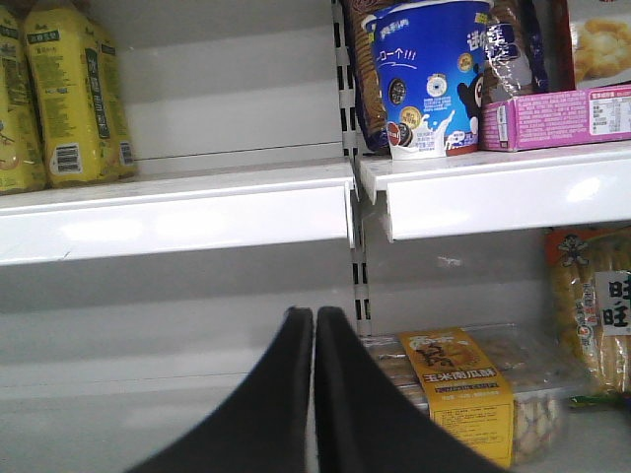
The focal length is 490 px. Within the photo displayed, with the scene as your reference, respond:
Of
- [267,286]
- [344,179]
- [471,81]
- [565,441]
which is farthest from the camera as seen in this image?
[267,286]

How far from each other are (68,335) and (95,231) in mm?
491

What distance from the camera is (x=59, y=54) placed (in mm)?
483

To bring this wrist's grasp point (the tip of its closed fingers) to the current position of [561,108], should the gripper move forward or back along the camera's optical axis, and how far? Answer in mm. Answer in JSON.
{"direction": "forward", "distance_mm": 202}

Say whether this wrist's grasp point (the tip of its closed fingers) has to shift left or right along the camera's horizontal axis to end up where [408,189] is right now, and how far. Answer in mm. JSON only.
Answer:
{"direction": "right", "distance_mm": 45}

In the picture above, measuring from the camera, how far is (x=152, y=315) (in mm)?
672

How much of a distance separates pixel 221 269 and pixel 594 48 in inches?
19.40

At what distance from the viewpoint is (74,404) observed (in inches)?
26.01

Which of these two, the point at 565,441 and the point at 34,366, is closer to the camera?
the point at 565,441

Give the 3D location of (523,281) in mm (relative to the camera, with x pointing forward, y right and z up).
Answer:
(626, 264, -78)

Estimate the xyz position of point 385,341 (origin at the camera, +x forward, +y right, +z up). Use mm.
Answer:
(558, 79, -138)

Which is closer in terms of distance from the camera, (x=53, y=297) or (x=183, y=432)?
(x=183, y=432)

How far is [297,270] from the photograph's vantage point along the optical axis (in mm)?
646

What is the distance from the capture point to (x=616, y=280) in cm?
55.3

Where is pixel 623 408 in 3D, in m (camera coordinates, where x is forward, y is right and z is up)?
(0.539, 0.338, -0.207)

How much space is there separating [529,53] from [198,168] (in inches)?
15.56

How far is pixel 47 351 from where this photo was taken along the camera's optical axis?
693 millimetres

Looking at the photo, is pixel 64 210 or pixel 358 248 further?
pixel 358 248

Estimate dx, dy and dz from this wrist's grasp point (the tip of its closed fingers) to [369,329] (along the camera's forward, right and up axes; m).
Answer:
(0.535, 0.071, -0.117)

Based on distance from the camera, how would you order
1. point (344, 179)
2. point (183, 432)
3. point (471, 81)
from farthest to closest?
point (183, 432)
point (471, 81)
point (344, 179)

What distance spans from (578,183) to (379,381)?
19.7 cm

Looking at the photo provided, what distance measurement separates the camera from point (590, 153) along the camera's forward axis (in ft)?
0.806

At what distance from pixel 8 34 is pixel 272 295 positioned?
40.9 cm

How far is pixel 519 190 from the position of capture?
0.237 metres

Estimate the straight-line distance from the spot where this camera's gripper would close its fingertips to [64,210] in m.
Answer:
0.217

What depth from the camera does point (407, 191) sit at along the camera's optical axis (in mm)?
238

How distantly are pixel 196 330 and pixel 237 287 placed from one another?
0.086 meters
